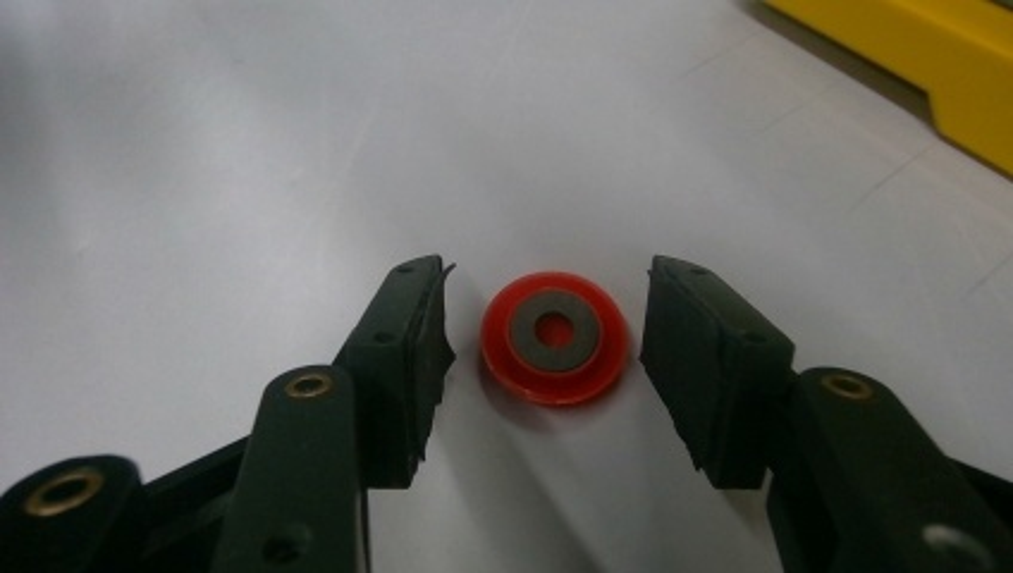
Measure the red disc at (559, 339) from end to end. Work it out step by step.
Actual span ≈ 2.8 cm
Opposite edges: (481, 339), (624, 339)
Span in pixels = 624 - 481 = 143 px
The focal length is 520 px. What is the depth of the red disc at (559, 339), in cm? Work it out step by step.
Depth = focal length × actual span / span in pixels = 520 × 2.8 / 143 = 10.2 cm
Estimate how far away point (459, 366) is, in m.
0.109
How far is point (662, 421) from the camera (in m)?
0.102
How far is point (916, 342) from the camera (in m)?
0.108
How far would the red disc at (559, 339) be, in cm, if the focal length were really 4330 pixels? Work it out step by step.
Depth = focal length × actual span / span in pixels = 4330 × 2.8 / 143 = 84.8 cm
